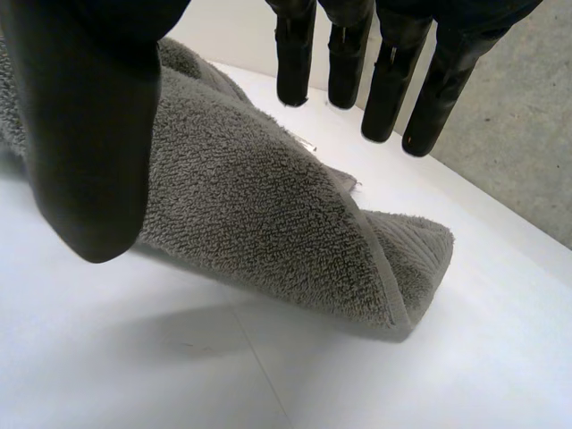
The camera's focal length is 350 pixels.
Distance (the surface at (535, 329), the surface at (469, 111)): 42.2 centimetres
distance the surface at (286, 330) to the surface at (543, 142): 52.8 centimetres
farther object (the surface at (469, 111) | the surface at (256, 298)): the surface at (469, 111)
